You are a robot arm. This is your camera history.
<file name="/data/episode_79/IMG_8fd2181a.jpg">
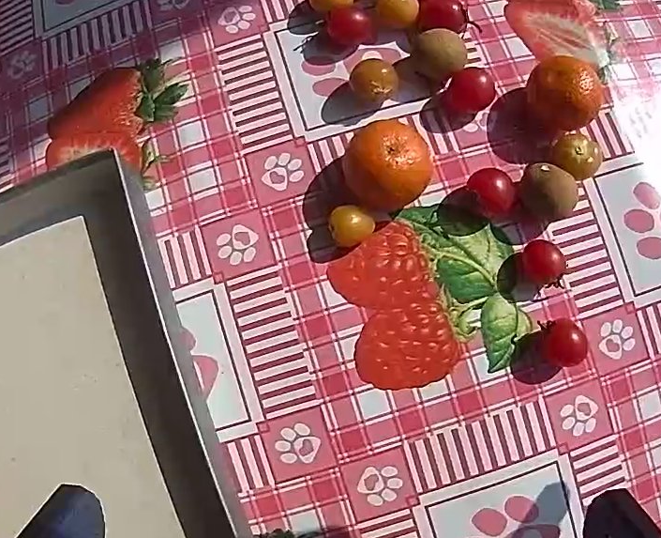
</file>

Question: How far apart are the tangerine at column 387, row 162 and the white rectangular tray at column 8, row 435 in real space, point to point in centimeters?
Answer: 22.9

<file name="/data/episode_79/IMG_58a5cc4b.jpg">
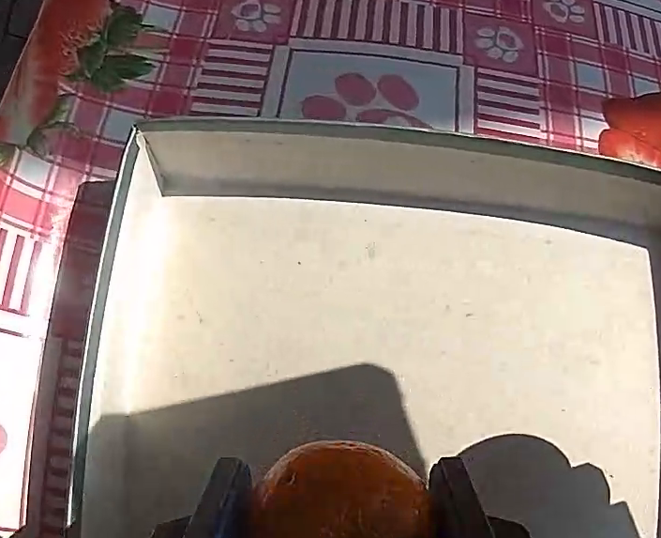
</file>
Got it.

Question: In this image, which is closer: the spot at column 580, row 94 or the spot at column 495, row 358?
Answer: spot at column 495, row 358

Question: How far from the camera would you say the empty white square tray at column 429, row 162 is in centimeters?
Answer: 17.3

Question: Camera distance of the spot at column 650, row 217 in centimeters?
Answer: 18.3

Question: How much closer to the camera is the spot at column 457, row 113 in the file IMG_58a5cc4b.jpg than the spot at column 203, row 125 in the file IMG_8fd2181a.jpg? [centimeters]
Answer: 7.6

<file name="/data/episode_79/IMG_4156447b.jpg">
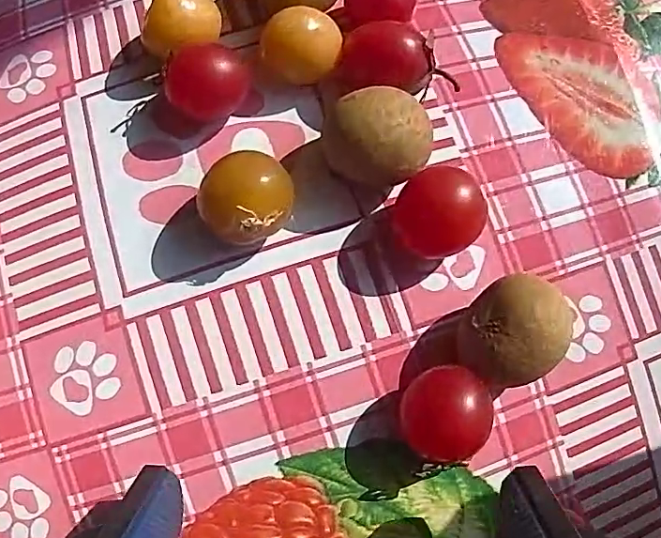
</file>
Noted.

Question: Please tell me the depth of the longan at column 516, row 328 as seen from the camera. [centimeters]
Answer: 12.4

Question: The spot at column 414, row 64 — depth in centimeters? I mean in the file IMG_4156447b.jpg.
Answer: 14.4

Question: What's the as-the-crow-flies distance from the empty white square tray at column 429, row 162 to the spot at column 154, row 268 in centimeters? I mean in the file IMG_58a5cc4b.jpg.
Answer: 9.4

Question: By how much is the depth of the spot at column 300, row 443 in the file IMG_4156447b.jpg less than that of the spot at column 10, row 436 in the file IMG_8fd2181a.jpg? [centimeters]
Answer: 11.8

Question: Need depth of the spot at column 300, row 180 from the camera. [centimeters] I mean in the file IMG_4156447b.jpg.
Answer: 15.3

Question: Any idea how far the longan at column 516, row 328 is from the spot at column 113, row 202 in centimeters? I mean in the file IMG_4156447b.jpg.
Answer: 10.8

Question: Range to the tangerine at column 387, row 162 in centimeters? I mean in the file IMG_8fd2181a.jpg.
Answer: 24.1

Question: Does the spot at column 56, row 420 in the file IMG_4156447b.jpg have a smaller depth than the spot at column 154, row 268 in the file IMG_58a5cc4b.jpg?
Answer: Yes

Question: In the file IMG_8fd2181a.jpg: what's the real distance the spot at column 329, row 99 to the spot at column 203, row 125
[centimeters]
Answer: 6.4

